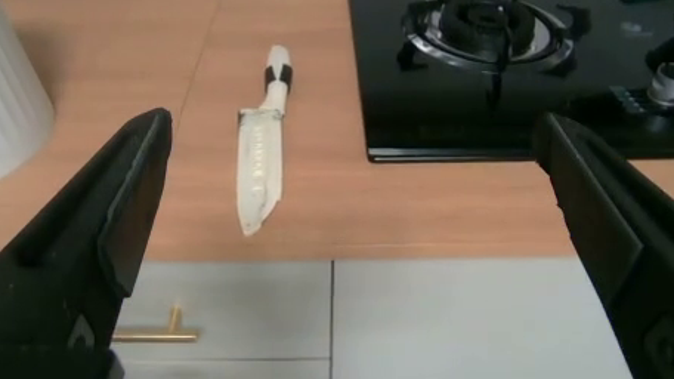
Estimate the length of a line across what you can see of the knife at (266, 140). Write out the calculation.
Actual span ≈ 4.4 cm
Edge pixels: (238, 138), (283, 142)
Span in the image = √((283 - 238)² + (142 - 138)²) = 45 px
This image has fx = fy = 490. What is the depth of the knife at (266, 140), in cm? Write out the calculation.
Depth = focal length × actual span / span in the image = 490 × 4.4 / 45 = 47.9 cm
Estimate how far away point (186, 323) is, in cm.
48.9
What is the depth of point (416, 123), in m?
0.49
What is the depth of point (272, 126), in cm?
47.3
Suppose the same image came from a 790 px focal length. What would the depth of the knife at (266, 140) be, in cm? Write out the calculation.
Depth = focal length × actual span / span in the image = 790 × 4.4 / 45 = 77.2 cm
